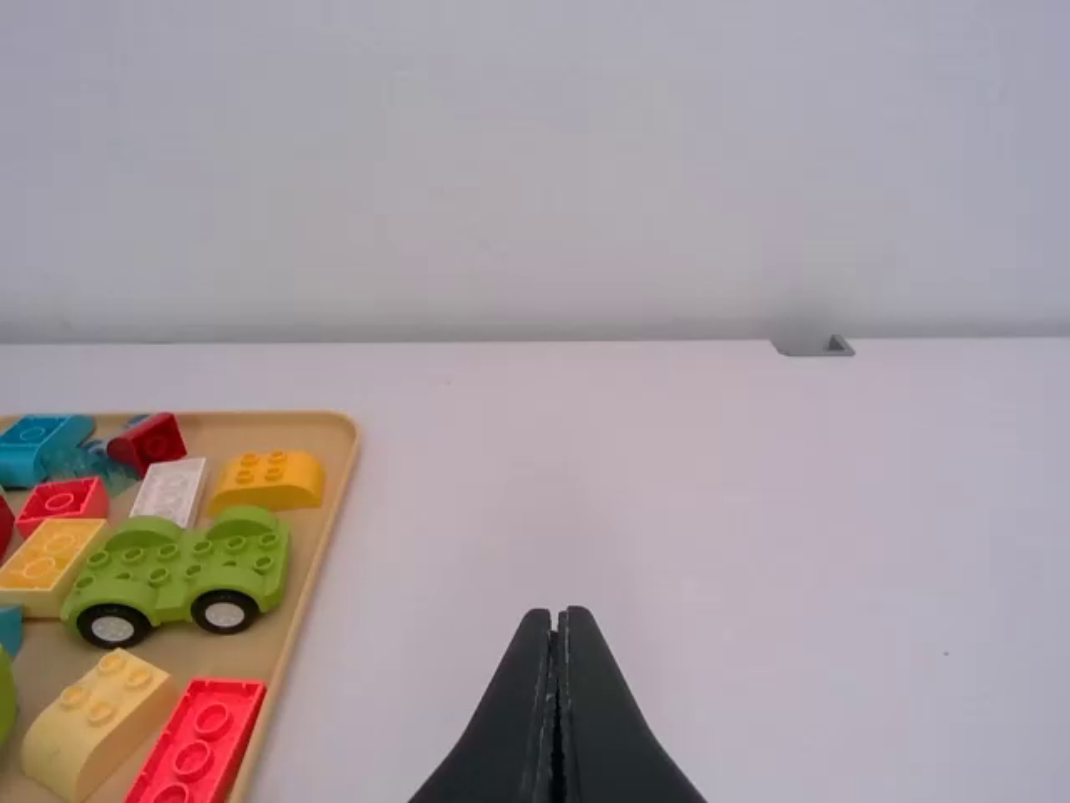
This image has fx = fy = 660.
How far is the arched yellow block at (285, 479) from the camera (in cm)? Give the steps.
Real size ≈ 6.0 cm
Edges: (216, 484), (324, 477)
Size in the image = sqrt((324 - 216)^2 + (484 - 477)^2) = 108 px
Distance = focal length * real size / size in the image = 660 * 6.0 / 108 = 36.7 cm
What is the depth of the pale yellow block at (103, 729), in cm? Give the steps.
Real size ≈ 3.7 cm
Edges: (63, 691), (129, 754)
Size in the image = sqrt((129 - 63)^2 + (754 - 691)^2) = 91 px
Distance = focal length * real size / size in the image = 660 * 3.7 / 91 = 26.8 cm
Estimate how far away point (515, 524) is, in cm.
37.8
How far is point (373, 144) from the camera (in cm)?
50.1
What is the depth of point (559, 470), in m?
0.42
